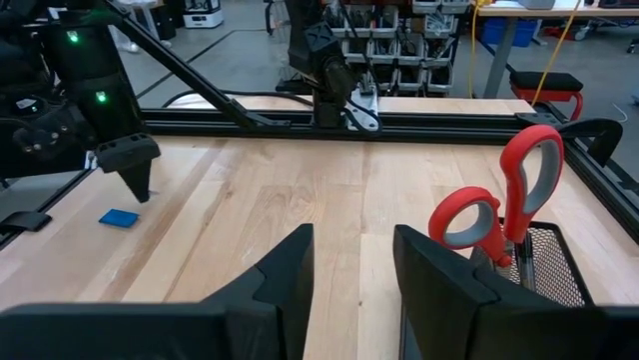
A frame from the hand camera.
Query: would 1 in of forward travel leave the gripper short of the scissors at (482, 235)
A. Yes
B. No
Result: A.
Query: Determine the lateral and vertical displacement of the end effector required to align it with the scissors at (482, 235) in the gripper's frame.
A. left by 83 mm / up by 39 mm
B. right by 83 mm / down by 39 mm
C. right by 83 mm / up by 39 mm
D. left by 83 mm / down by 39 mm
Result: B.
